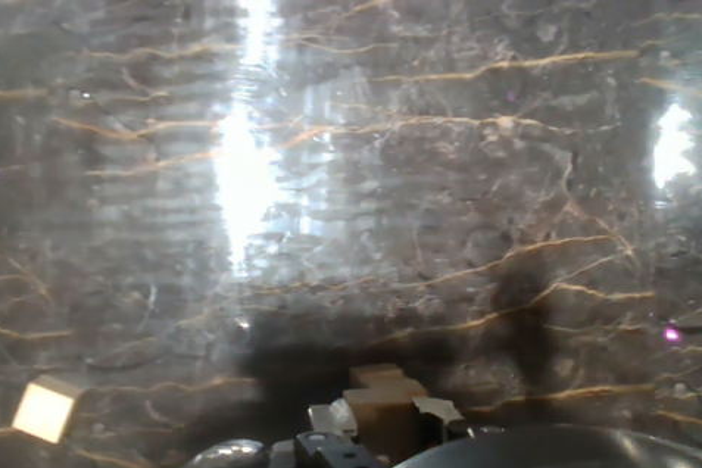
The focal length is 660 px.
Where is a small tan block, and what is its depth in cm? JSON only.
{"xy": [50, 396], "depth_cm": 27.4}
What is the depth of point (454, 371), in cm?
29.5
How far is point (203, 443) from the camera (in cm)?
29.6
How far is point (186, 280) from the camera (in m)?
0.294
